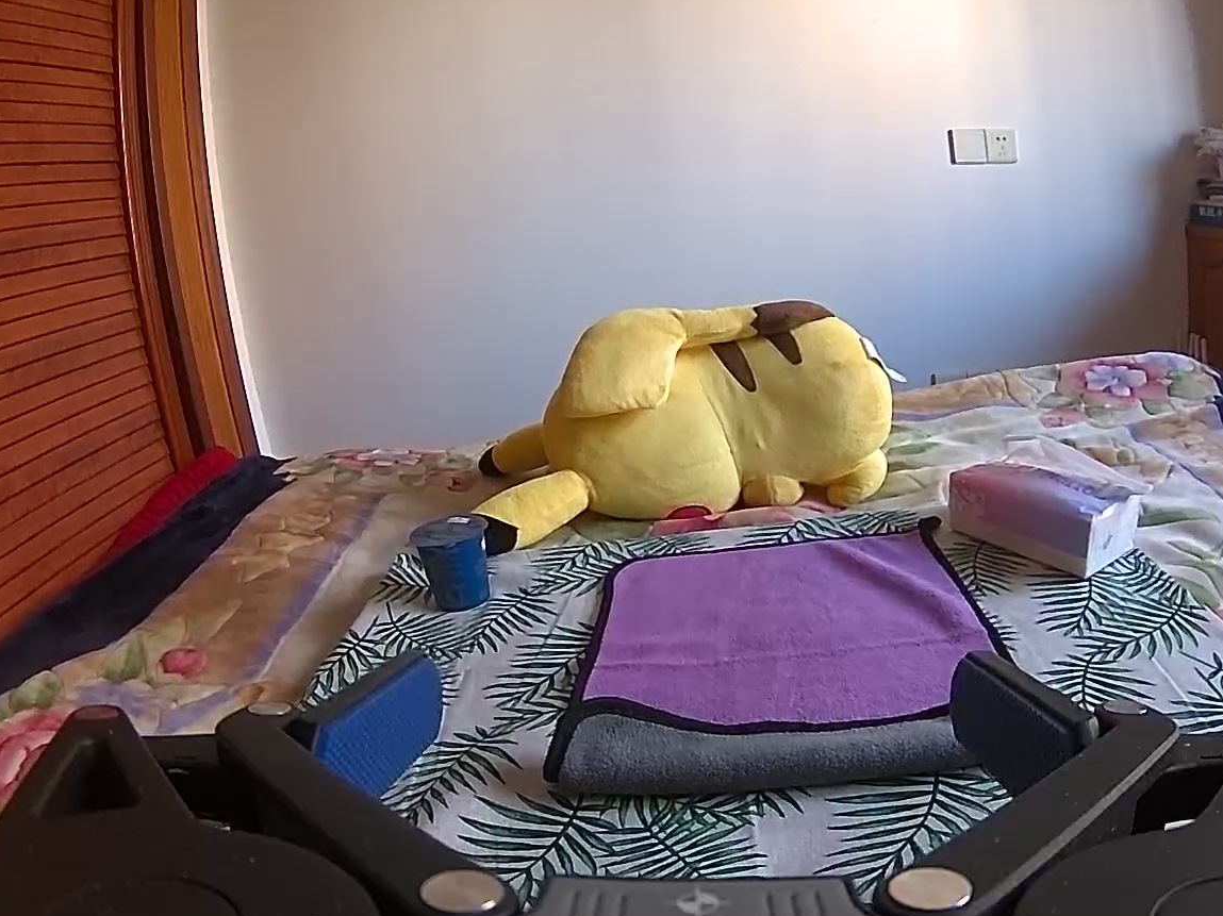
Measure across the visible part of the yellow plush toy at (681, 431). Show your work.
Physical span ≈ 21.3 cm
Edge pixels: (665, 308), (691, 506)
Span in the image = √((691 − 665)² + (506 − 308)²) = 200 px
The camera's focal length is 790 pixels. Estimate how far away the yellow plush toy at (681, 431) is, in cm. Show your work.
Distance = focal length × physical span ÷ span in the image = 790 × 21.3 ÷ 200 = 84.1 cm
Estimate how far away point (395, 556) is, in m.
0.781
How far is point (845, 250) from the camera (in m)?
1.772
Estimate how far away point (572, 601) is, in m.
0.639
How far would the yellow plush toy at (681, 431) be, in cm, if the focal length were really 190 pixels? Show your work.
Distance = focal length × physical span ÷ span in the image = 190 × 21.3 ÷ 200 = 20.2 cm
